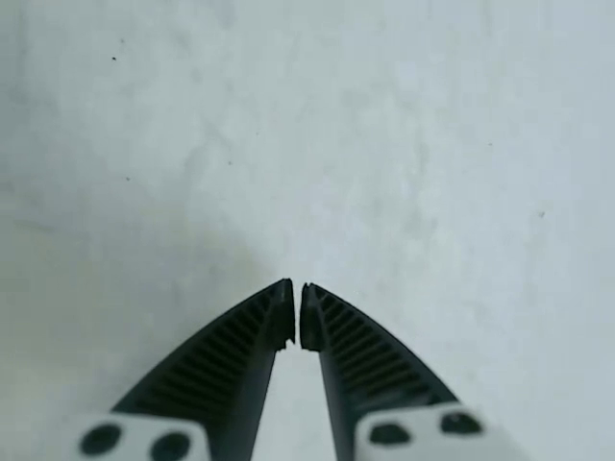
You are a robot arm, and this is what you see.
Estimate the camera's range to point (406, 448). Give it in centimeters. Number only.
7.1
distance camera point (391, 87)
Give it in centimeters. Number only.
15.3
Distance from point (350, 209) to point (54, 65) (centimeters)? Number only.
10.4
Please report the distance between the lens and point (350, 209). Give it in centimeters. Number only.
15.0
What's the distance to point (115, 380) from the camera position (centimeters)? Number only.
13.6
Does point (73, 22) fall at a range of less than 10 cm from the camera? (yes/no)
no
